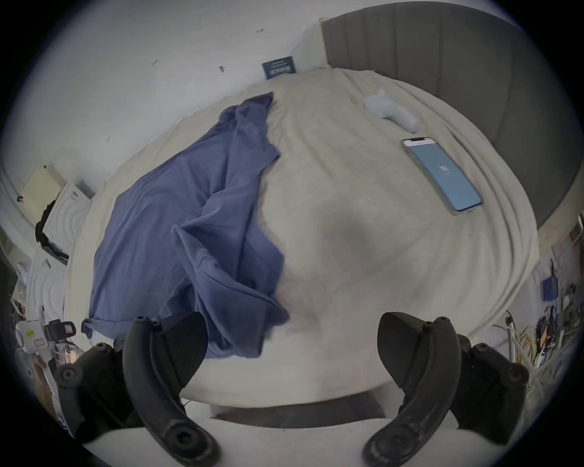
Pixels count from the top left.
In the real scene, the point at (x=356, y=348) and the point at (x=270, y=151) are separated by eleven inches, point to point.
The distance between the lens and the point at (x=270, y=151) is ten inches.
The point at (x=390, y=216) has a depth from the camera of seven inches.
